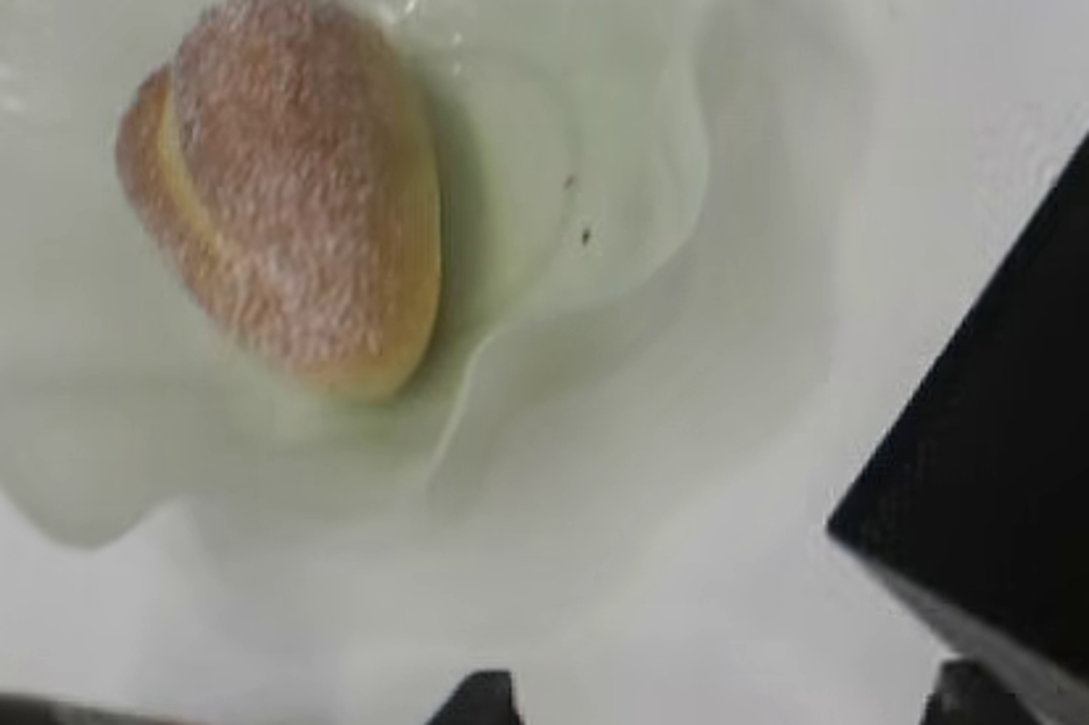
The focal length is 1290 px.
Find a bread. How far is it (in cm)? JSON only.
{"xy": [286, 180], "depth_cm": 27.5}
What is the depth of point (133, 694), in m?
0.319
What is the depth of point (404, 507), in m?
0.308
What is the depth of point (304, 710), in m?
0.297
